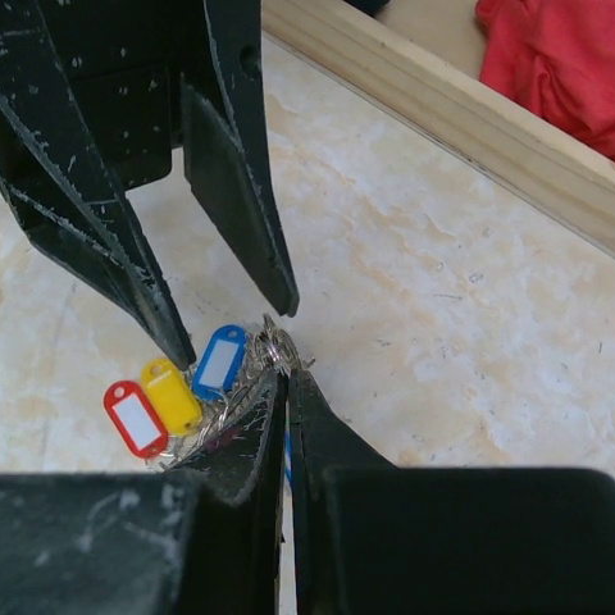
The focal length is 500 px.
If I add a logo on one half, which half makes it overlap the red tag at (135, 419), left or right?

Left

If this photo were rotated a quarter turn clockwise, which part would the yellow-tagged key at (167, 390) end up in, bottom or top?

Top

